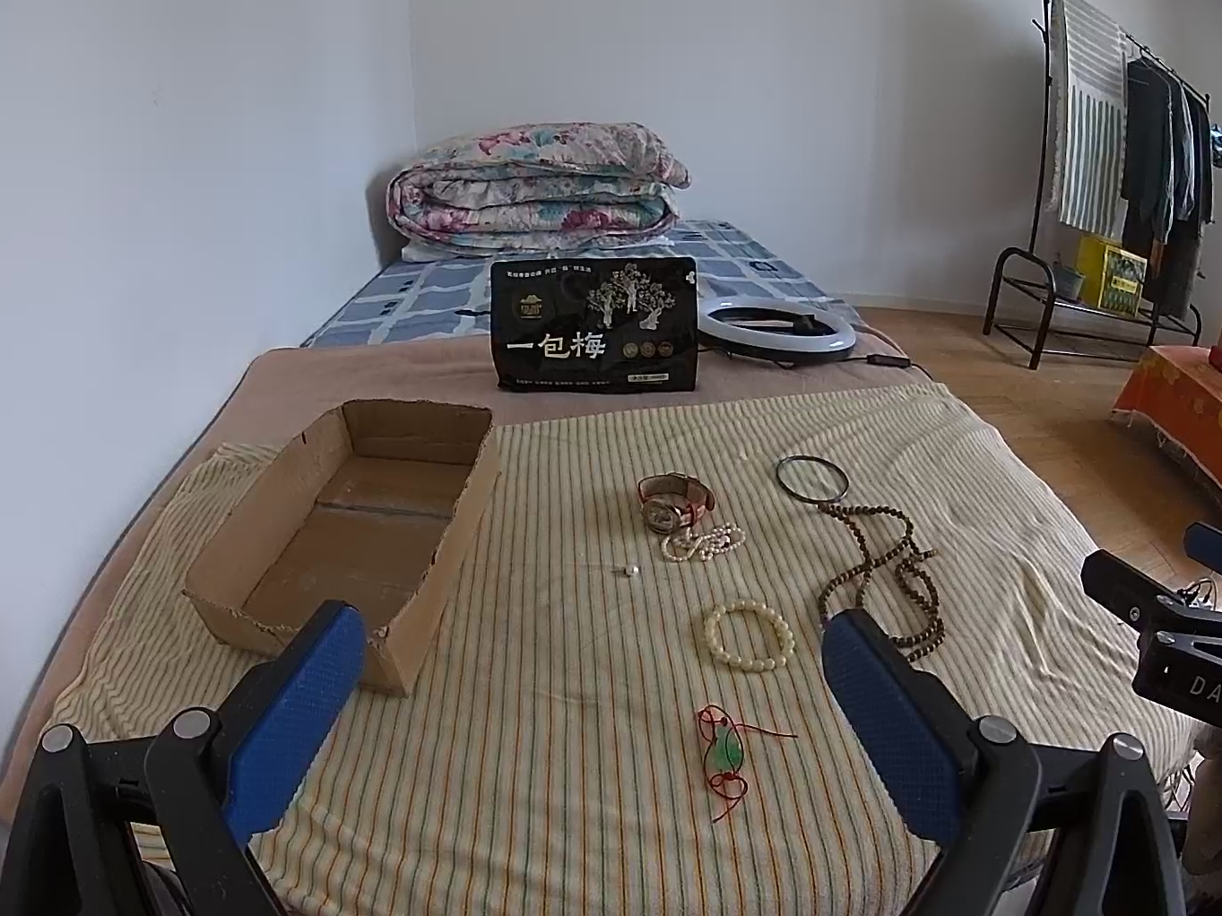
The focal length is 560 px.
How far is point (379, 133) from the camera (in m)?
1.185
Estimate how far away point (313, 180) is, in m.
0.867
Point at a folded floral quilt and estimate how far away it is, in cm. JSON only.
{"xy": [537, 186], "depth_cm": 122.4}
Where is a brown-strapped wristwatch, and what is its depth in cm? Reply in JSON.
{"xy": [673, 500], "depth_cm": 45.9}
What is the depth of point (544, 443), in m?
0.543
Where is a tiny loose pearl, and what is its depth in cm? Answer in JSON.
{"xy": [631, 570], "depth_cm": 39.1}
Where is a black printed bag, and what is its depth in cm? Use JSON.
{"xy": [594, 325], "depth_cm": 61.4}
